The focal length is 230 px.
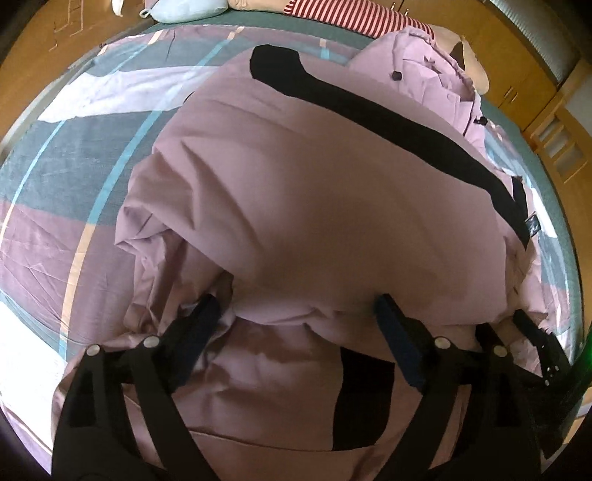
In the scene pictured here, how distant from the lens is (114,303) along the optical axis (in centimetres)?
12.0

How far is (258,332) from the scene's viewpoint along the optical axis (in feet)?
0.411

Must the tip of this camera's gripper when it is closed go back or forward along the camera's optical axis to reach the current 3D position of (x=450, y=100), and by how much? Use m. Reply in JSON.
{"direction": "forward", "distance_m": 0.119}

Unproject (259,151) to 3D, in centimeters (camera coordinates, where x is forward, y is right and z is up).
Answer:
(10.0, -1.7, 4.0)

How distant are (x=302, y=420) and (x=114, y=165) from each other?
26.2 cm

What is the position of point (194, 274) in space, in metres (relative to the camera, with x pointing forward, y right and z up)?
(0.116, -0.056, -0.021)

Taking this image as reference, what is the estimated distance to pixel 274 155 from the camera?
0.332 feet

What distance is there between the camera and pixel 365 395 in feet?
0.366

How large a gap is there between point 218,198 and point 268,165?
0.027 meters

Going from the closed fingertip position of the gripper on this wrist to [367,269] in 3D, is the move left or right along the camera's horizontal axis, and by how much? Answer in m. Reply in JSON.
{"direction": "right", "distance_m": 0.037}

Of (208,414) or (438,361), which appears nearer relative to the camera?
(438,361)

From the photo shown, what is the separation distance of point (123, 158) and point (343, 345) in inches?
9.63

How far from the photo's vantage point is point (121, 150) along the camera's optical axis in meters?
0.169

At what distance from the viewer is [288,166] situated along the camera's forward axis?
102mm

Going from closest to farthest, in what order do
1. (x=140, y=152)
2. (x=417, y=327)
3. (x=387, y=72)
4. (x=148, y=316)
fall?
(x=417, y=327), (x=148, y=316), (x=140, y=152), (x=387, y=72)

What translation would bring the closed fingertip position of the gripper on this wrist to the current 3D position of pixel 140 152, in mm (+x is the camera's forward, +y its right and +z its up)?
(42, -151, 117)

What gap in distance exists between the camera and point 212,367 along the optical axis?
0.358ft

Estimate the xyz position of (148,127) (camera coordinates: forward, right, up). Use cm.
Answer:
(18.6, -15.9, 11.7)

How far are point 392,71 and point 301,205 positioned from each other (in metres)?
0.304

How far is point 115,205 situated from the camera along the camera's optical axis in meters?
0.147

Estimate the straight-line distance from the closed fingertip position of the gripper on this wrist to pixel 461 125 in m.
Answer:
0.366

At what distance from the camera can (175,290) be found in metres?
0.112

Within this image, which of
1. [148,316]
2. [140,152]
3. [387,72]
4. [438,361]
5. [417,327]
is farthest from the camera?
[387,72]

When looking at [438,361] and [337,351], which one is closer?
[438,361]

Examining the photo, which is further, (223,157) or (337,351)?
(337,351)

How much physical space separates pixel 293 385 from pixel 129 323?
4.03 inches

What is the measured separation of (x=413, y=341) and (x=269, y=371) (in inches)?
3.32
